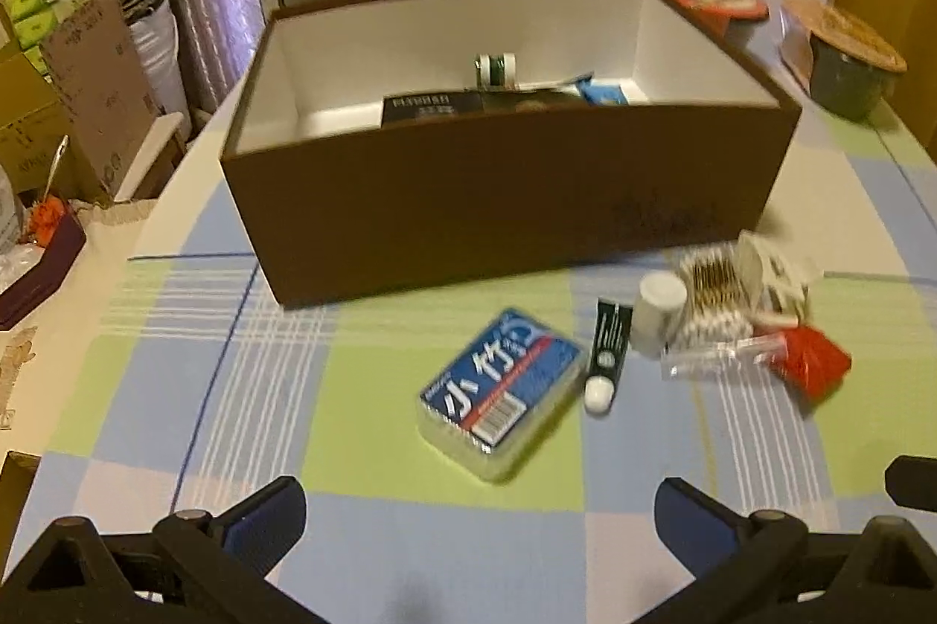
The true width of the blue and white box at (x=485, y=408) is 0.056m.
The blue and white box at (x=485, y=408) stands 0.029m high.
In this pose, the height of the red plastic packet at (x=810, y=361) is 0.029m.
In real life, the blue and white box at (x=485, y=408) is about 0.085m long.
